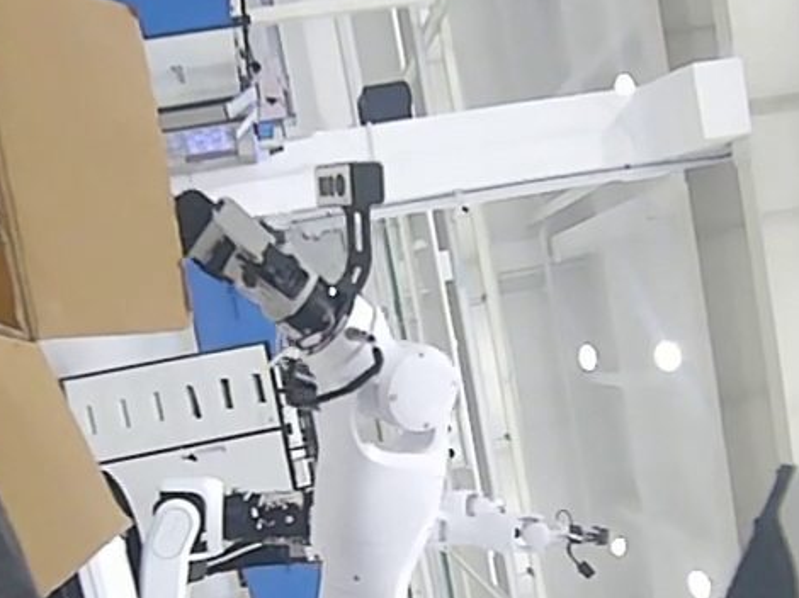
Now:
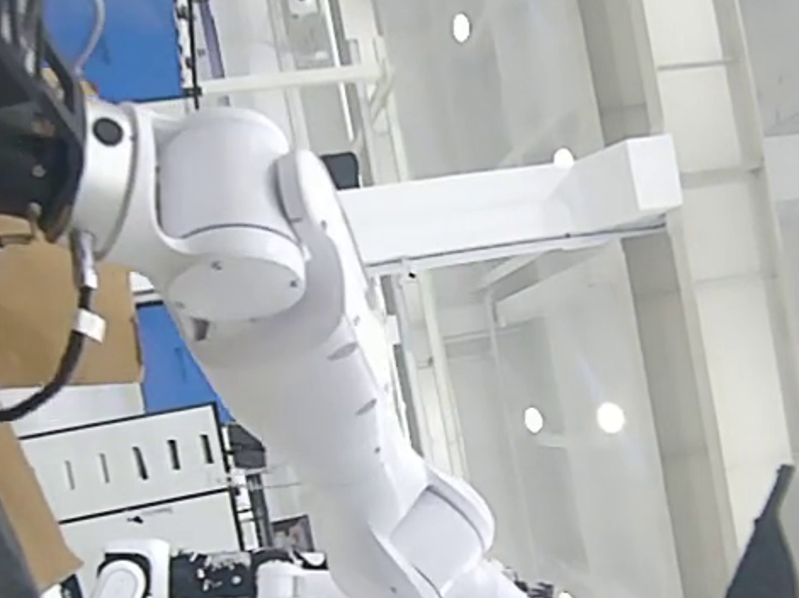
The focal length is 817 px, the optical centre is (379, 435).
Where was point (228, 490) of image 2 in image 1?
[280, 428]
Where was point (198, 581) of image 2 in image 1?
[251, 520]
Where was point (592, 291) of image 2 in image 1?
[652, 224]
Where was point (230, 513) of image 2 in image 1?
[282, 452]
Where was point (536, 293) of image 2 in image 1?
[593, 226]
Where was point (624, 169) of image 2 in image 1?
[689, 95]
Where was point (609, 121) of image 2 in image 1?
[674, 43]
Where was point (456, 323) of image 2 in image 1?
[510, 258]
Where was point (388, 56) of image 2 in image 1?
out of view
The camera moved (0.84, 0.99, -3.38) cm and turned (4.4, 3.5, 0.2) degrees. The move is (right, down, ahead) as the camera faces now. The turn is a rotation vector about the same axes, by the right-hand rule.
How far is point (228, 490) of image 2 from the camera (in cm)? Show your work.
In image 1: (280, 428)
Lens distortion: small
Without the rotation = (280, 428) rotated by (-4.4, -3.5, -0.2) degrees = (229, 492)
Parallax in y = 492 - 490 = 2 px, too small to triangulate
Depth ≈ 341.0 cm
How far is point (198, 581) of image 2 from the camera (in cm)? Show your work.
In image 1: (251, 520)
Lens distortion: small
Without the rotation = (251, 520) rotated by (-4.4, -3.5, -0.2) degrees = (198, 586)
Parallax in y = 586 - 581 = 5 px, too small to triangulate
Depth ≈ 249.3 cm
